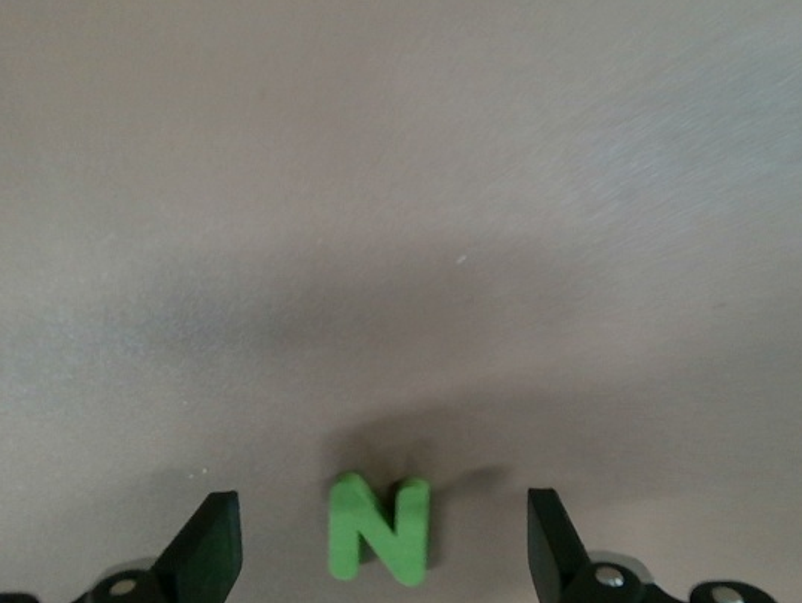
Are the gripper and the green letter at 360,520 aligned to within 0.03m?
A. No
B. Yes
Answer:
B. Yes
